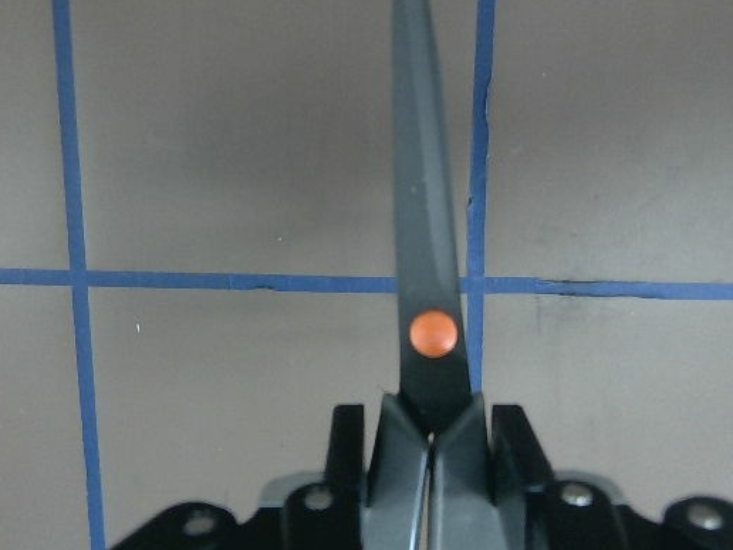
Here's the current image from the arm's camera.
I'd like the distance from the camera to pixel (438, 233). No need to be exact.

0.15 meters.

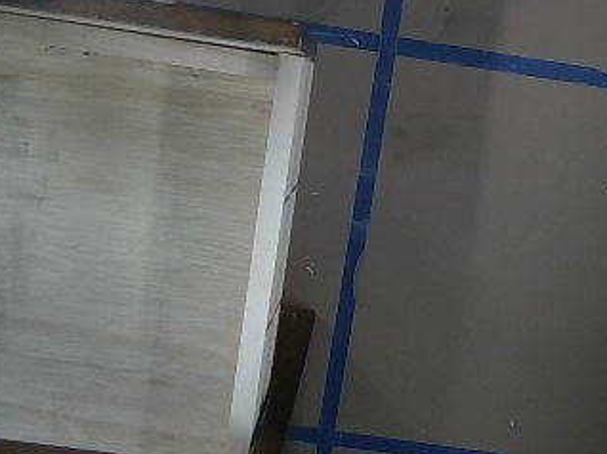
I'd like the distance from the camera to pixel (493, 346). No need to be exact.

0.52 meters.

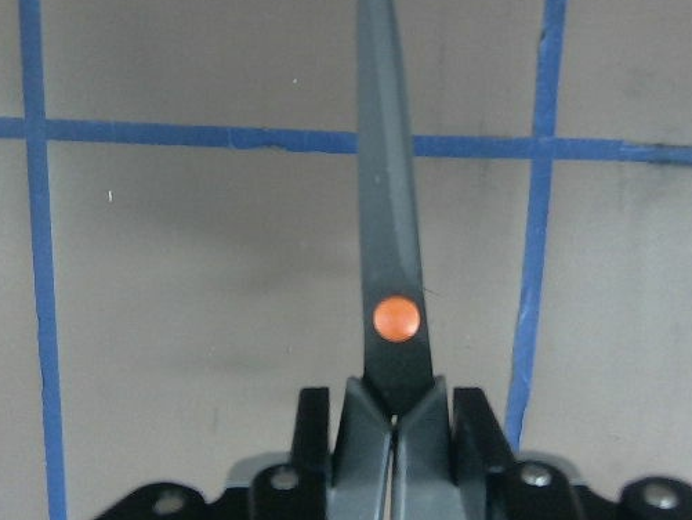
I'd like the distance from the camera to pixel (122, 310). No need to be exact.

0.31 meters.

